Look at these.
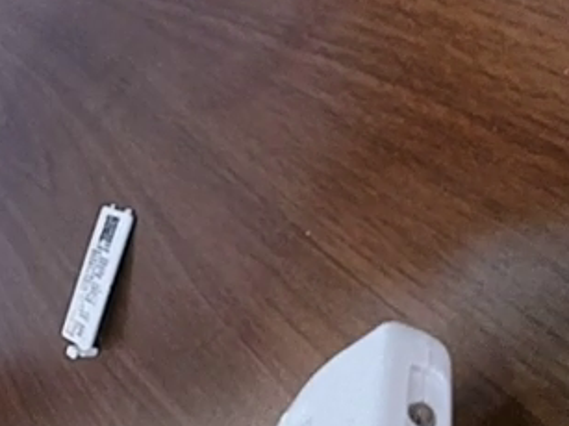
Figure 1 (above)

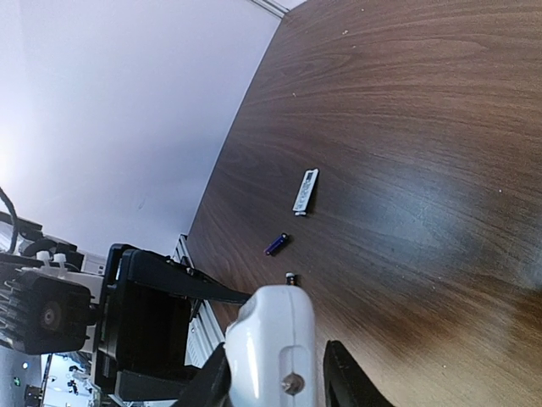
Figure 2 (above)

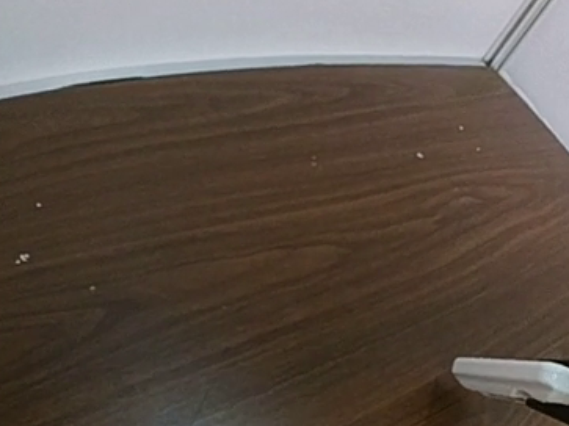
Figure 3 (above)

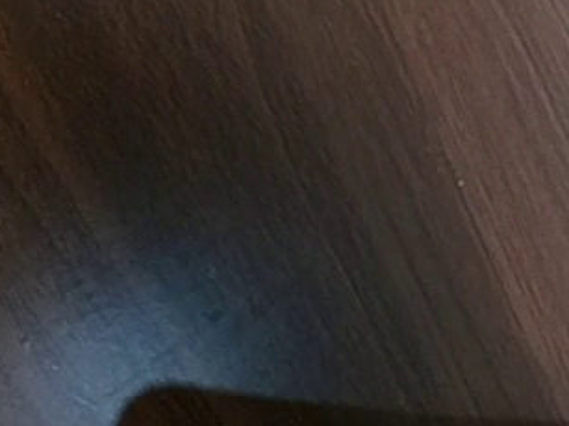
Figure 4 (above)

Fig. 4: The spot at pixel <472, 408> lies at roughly 132 millimetres from the camera.
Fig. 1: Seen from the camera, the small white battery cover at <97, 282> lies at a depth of 236 millimetres.
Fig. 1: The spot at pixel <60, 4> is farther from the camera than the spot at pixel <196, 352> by 138 millimetres.
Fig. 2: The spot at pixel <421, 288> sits 195 millimetres from the camera.
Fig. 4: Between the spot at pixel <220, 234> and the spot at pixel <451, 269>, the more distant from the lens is the spot at pixel <451, 269>.
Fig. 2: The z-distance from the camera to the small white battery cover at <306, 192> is 353 millimetres.
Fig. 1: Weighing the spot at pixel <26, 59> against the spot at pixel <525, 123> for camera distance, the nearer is the spot at pixel <525, 123>.
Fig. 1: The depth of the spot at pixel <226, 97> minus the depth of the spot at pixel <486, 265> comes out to 74 millimetres.
